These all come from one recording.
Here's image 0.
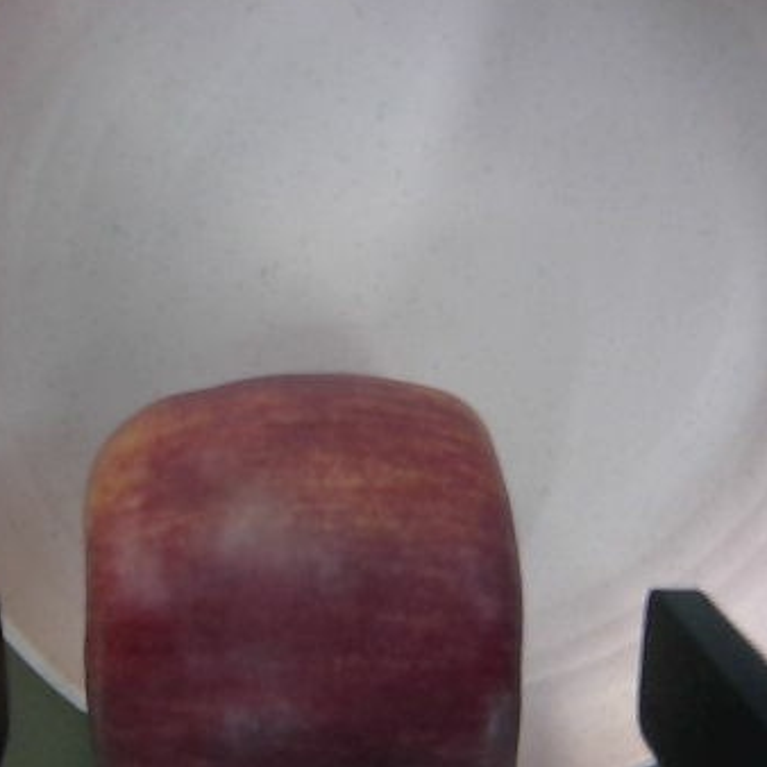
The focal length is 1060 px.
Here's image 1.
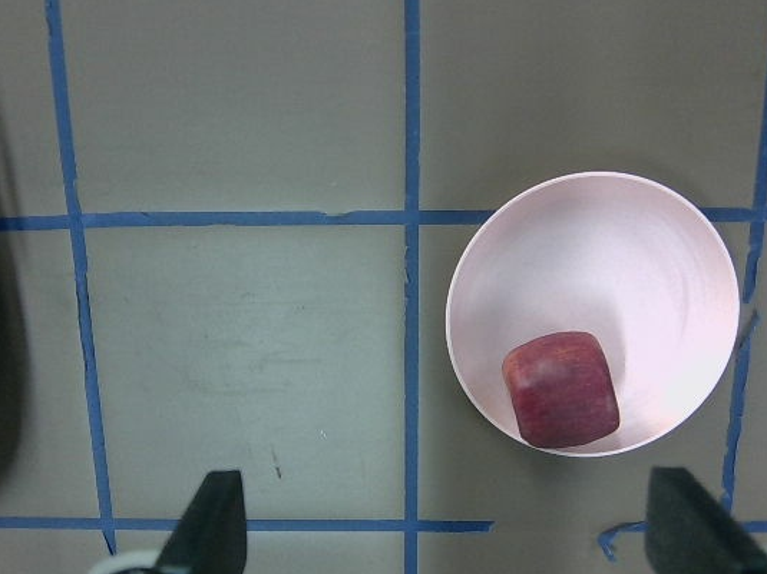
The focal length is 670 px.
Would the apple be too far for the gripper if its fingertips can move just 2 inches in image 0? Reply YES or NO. NO
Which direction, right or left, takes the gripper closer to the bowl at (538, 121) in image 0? right
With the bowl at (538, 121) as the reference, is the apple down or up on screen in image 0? down
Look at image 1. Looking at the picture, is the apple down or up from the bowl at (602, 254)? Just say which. down
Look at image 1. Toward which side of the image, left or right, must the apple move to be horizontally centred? left
